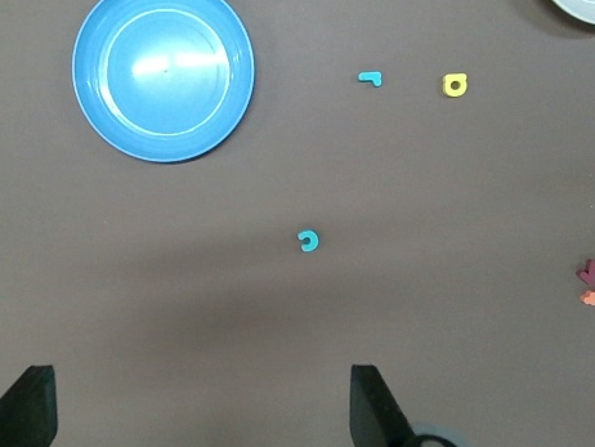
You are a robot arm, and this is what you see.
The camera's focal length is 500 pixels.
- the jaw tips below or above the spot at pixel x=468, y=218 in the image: below
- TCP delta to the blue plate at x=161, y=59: left 7.2 centimeters, up 16.8 centimeters, forward 40.3 centimeters
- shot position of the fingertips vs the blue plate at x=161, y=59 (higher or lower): lower
